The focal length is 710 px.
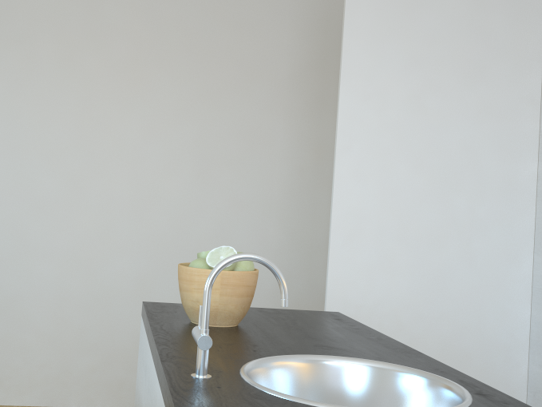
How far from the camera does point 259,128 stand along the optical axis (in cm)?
443

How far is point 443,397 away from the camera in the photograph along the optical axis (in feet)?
4.39

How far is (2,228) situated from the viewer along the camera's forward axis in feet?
13.4

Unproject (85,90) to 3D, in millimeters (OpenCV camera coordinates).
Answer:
(-1122, -682, 4190)

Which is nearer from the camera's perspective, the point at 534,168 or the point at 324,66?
the point at 534,168

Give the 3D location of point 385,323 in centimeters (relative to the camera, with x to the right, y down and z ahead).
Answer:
(50, 52, 317)

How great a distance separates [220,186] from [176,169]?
0.30m

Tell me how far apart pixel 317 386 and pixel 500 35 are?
93.1 inches

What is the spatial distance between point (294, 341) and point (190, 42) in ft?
9.99

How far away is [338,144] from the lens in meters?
3.12

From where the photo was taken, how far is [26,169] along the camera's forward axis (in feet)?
13.5

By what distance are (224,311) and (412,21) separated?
1.98m

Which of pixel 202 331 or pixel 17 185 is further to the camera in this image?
pixel 17 185

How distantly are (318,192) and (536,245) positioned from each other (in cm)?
153

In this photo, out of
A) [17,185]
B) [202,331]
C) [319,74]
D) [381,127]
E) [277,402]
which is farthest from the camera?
[319,74]

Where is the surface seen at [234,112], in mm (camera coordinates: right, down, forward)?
(-230, -570, 4395)

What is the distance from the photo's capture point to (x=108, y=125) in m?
4.22

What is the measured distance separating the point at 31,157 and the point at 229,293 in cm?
280

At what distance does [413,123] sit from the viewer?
3199mm

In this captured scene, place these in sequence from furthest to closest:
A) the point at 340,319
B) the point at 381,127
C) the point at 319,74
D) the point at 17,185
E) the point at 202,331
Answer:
the point at 319,74, the point at 17,185, the point at 381,127, the point at 340,319, the point at 202,331

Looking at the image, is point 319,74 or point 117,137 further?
point 319,74

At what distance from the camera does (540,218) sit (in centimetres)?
330

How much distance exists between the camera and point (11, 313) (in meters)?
4.10
